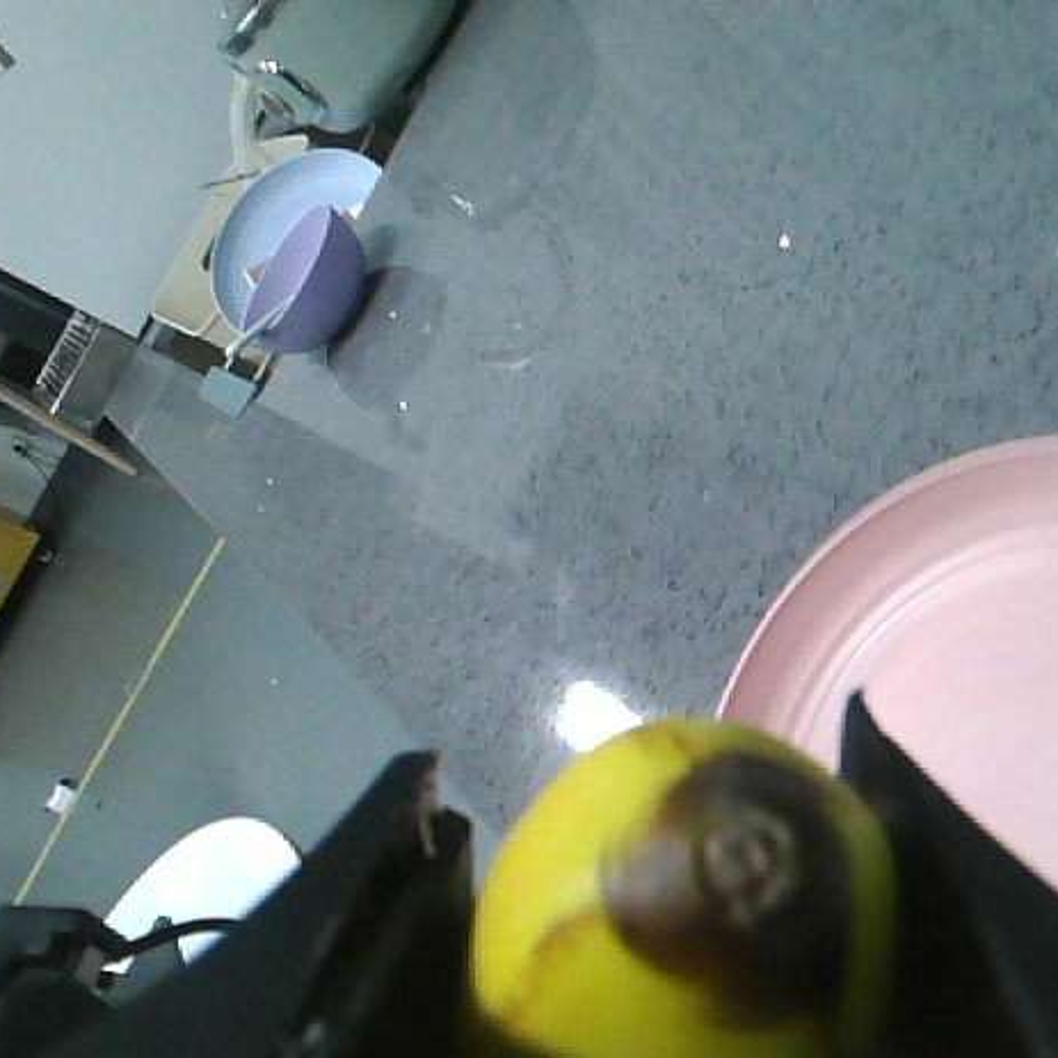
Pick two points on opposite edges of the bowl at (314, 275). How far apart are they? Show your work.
True size ≈ 12.3 cm
Opposite edges: (279, 349), (344, 219)
Size in pixels = √((344 − 279)² + (349 − 219)²) = 145 px
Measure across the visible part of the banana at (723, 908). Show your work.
True size ≈ 3.4 cm
Opposite edges: (478, 908), (894, 908)
Size in pixels = 894 − 478 = 416 px
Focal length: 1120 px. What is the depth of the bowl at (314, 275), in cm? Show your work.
Distance from the camera = focal length × true size ÷ size in pixels = 1120 × 12.3 ÷ 145 = 95.0 cm
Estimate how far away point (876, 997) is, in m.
0.087
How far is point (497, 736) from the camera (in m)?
0.515
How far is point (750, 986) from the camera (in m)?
0.079
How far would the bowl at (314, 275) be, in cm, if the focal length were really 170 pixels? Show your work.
Distance from the camera = focal length × true size ÷ size in pixels = 170 × 12.3 ÷ 145 = 14.4 cm
